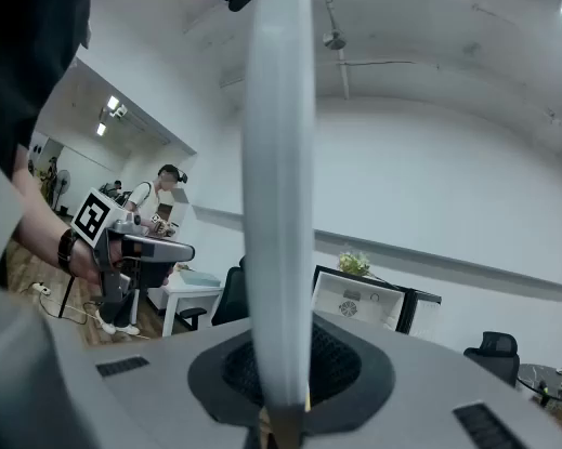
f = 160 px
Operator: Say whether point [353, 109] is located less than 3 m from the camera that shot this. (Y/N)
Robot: Y
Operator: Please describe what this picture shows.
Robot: The picture shows a tilted wide-angle view of a white-walled room, with a blurred pale vertical object in the foreground, a hand holding a grey device at the left, and a person standing in the background.
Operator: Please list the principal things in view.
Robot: Hand-held device, patterned marker, people, office chairs, tables, flowers, fan, white walls.
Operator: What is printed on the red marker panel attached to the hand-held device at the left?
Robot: The panel is white, with a black square pattern.
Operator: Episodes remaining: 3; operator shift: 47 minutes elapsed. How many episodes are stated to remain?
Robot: It is stated that 3 episodes remain.
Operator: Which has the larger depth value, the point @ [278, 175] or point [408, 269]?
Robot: Point [408, 269]
